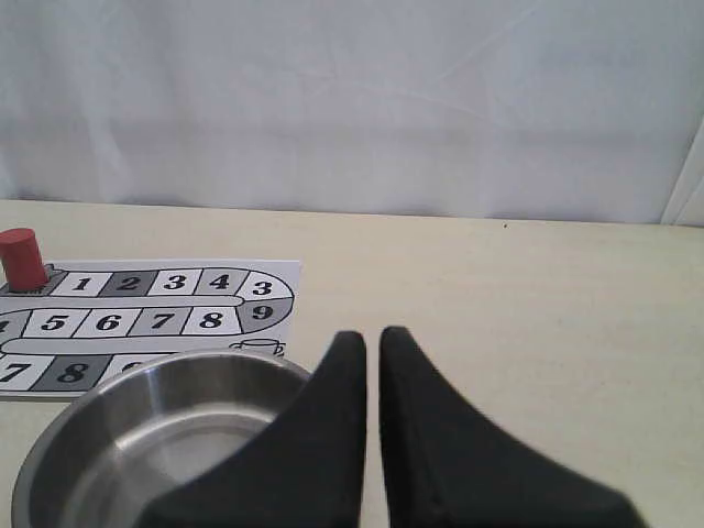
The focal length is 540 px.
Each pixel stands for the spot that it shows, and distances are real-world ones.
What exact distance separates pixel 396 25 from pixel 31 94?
45.3 cm

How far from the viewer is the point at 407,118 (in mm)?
659

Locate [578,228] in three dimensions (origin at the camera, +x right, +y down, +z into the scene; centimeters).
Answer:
(28.7, -1.6, 68.8)

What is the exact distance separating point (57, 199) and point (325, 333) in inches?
18.85

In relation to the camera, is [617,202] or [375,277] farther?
[617,202]

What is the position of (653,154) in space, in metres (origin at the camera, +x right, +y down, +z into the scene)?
(0.366, -0.105, 0.661)

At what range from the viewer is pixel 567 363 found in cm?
45.2

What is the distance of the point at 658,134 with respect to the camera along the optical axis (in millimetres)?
649

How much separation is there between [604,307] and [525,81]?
271mm

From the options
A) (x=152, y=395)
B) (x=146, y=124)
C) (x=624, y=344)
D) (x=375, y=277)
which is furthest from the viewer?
(x=146, y=124)

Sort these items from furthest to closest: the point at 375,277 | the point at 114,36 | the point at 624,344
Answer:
the point at 114,36, the point at 375,277, the point at 624,344

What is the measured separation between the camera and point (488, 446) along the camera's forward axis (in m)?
0.07

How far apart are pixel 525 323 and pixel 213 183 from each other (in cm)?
43.4

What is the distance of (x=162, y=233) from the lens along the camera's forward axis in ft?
2.17

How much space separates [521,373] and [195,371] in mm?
254

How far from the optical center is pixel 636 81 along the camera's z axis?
0.62 metres

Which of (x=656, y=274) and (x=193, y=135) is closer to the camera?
(x=656, y=274)

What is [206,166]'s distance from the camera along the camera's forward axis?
0.71 m

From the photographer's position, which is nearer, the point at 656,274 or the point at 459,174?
the point at 656,274

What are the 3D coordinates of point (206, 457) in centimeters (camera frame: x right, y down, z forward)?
(-9.5, 14.2, 35.9)

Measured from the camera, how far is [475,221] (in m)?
0.70

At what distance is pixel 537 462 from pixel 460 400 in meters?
0.02

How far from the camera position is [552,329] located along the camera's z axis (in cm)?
49.4
